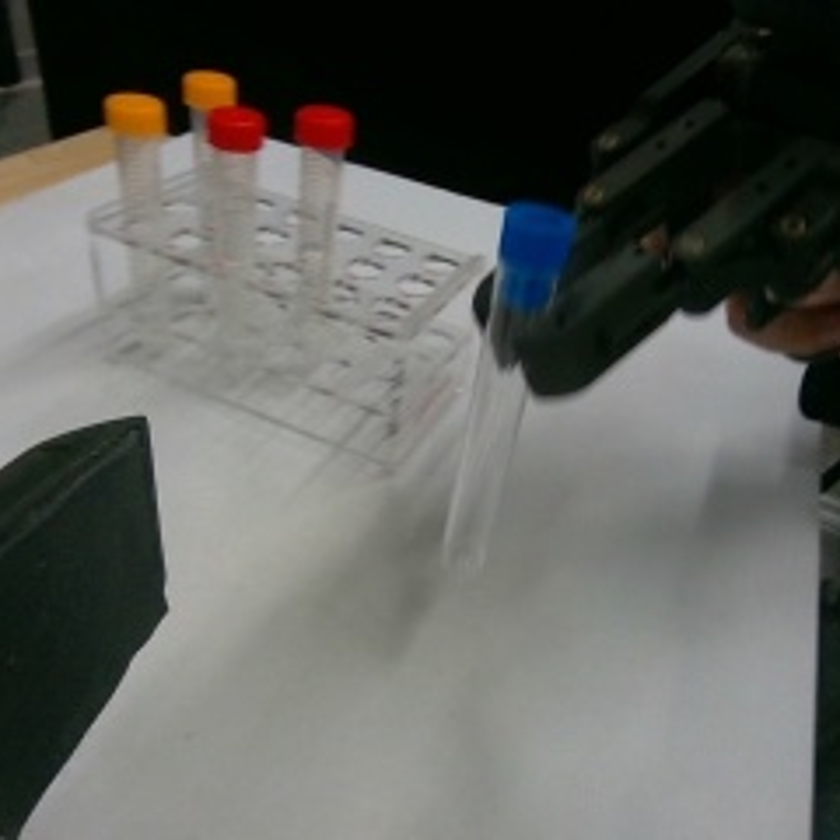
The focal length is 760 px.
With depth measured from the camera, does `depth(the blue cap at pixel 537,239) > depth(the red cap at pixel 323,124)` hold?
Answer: no
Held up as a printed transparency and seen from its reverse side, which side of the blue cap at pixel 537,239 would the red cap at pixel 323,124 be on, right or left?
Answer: right
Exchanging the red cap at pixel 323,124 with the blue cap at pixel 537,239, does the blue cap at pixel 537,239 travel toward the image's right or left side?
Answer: left
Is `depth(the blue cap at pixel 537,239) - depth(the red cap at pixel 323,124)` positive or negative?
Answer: negative
